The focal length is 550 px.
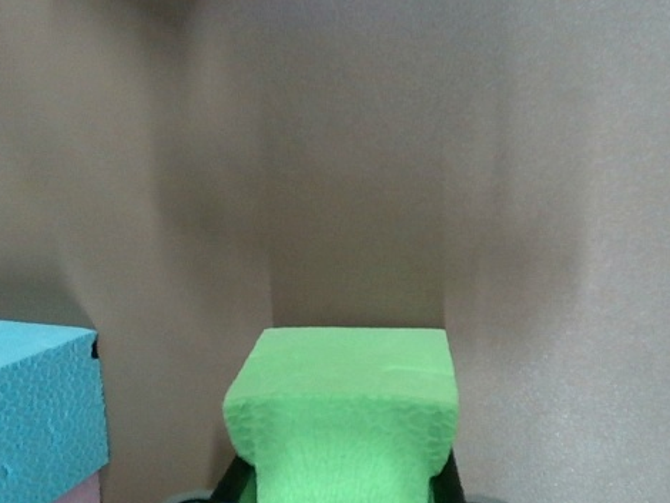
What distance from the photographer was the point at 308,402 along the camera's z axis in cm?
13.8

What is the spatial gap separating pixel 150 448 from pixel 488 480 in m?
0.135

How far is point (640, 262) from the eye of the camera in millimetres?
163

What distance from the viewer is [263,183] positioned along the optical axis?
0.196 meters

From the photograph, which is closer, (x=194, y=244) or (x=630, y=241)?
(x=630, y=241)

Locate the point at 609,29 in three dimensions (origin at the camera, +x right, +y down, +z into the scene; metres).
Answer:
(0.080, -0.065, 0.156)

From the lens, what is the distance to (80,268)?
0.224 m

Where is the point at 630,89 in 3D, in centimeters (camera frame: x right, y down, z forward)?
(8.7, -4.8, 15.7)

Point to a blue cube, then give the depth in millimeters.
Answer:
[7,431], 189 millimeters

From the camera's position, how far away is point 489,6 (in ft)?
0.543

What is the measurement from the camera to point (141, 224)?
213 millimetres

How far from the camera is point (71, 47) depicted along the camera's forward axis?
0.687ft

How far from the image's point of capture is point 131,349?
223 mm

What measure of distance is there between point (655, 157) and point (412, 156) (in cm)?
7.3

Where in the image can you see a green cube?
(344, 470)

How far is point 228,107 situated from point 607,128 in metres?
0.123

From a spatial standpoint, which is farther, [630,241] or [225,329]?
[225,329]

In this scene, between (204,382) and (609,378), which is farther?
(204,382)

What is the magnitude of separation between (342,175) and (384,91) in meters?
0.030
